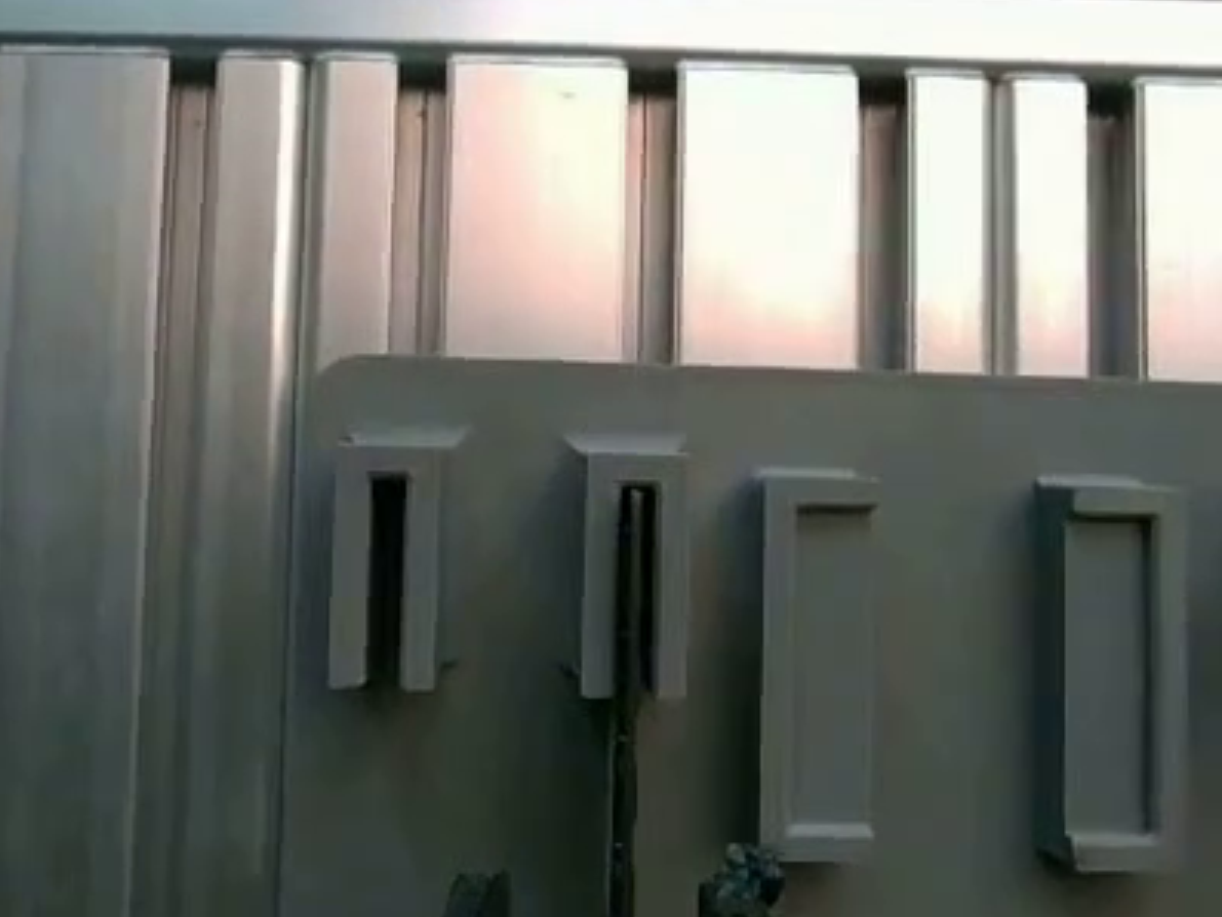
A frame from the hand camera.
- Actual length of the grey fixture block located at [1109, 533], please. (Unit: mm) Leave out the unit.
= 60
